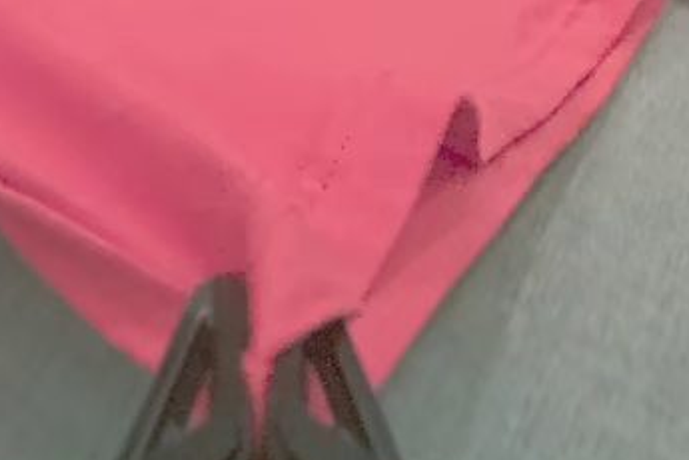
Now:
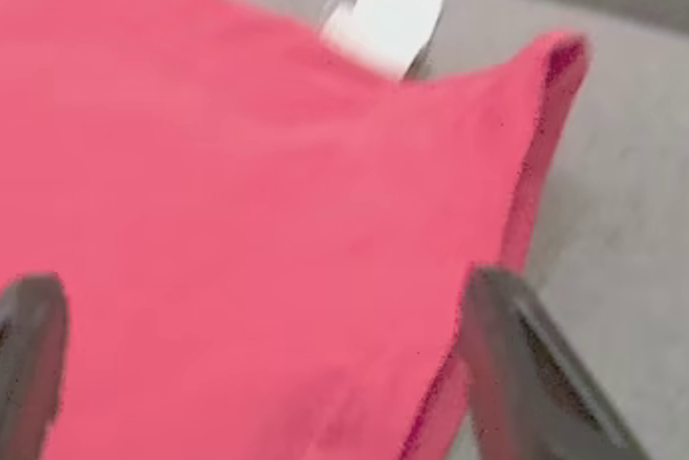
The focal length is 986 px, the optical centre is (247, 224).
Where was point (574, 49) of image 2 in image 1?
moved
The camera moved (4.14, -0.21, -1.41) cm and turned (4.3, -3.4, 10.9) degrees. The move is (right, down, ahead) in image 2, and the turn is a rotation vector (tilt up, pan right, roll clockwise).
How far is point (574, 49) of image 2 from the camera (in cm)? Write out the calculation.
Match in image 1: it moved, so can't triangulate
Depth by eye ≈ 23.0 cm
